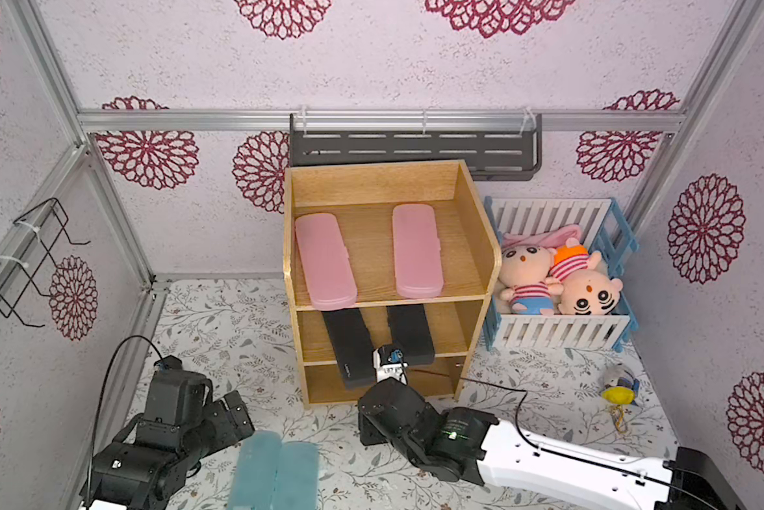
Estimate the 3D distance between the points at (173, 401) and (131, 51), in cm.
69.1
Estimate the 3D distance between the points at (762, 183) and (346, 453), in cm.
85.7
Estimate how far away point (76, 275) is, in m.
0.985
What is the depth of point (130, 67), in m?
0.889
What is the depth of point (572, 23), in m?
0.838
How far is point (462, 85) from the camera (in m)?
0.922
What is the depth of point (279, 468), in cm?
90.5
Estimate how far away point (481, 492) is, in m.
0.887
